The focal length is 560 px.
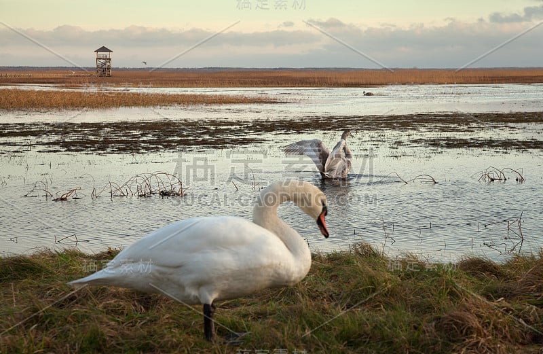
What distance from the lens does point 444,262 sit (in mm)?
7328

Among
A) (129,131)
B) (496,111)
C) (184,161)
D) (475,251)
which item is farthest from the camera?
(496,111)

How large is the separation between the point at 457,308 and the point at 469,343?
0.47m

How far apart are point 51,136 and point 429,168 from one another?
44.8ft

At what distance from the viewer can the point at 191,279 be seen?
168 inches

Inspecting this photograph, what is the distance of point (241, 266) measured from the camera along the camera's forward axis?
4.22 meters

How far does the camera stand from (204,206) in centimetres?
1109

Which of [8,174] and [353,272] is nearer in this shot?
[353,272]

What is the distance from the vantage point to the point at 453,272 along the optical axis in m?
5.88

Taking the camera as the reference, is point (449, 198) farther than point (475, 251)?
Yes

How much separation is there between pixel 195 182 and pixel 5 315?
28.2ft

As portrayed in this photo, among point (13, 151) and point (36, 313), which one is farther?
point (13, 151)

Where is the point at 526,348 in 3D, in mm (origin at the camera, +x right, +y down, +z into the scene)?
(1938, 1301, 4258)

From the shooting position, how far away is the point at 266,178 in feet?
44.8

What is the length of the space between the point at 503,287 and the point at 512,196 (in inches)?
262

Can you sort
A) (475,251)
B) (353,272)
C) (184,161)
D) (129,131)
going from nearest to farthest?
(353,272) → (475,251) → (184,161) → (129,131)

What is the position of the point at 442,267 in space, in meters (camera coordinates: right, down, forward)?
(1.82, 0.96, 5.95)

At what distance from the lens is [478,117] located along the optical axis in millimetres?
27828

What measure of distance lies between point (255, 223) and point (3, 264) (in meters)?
3.37

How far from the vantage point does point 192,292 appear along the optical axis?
432 cm

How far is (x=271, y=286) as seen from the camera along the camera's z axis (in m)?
4.53

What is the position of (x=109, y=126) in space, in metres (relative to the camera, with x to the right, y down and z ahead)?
(-6.98, -2.20, 24.16)

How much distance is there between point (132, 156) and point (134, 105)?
66.8ft
